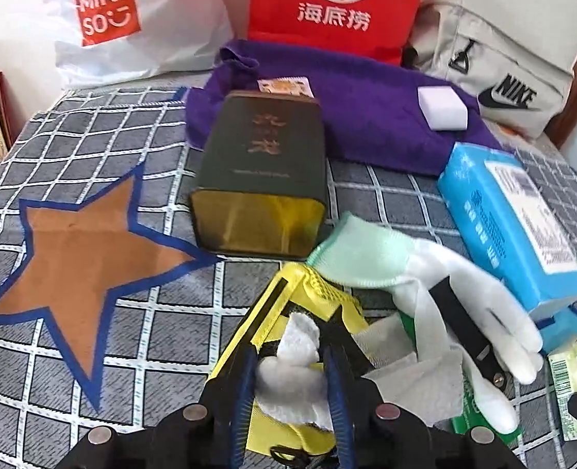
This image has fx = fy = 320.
which nearer the purple cloth @ (372,110) or the brown star @ (88,259) = The brown star
lens-to-white wad @ (295,368) distance = 10.6 centimeters
the brown star @ (88,259) to the white block @ (444,110) straight line = 39.3 centimeters
the bed @ (170,335) camera range = 17.1 centimeters
